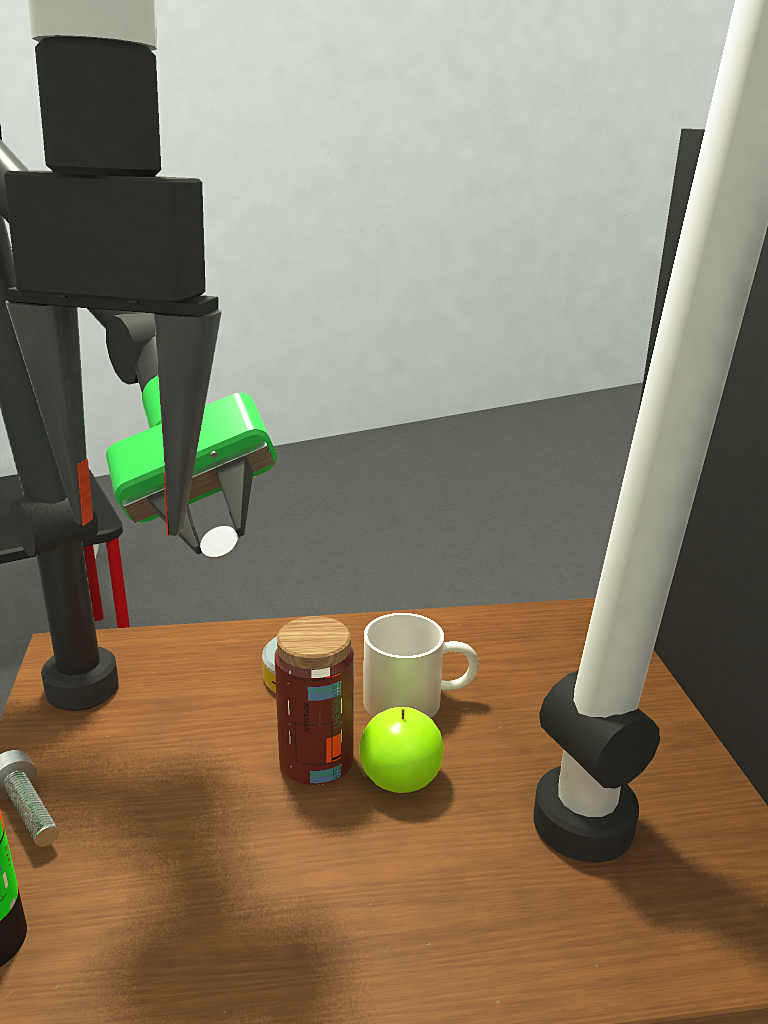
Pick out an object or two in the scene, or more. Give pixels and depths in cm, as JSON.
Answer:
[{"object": "jar", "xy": [315, 699], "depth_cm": 73.4}, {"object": "bolt", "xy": [25, 796], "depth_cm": 72.7}]

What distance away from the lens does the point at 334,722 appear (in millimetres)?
751

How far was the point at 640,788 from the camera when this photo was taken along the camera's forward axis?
2.579 feet

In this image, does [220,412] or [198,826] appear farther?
[198,826]

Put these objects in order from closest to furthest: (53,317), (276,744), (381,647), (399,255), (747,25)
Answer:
(53,317)
(747,25)
(276,744)
(381,647)
(399,255)

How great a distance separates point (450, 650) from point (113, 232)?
22.97 inches

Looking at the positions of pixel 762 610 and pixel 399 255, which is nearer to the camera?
pixel 762 610

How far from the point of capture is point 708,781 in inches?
31.32

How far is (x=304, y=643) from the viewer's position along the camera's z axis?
0.734 meters

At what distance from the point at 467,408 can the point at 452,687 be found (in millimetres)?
3254

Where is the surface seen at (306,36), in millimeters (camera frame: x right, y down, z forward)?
(-272, -1667, 3064)

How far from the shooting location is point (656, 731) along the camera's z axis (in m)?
0.676

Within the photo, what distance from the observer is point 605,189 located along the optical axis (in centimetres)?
394.0

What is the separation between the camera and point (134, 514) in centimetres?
59.6

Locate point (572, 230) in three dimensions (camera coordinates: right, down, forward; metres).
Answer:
(0.850, -1.270, 3.941)

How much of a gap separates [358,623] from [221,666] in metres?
0.170

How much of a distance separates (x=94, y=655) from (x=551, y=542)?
7.217 feet

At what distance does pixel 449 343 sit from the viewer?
3861 millimetres
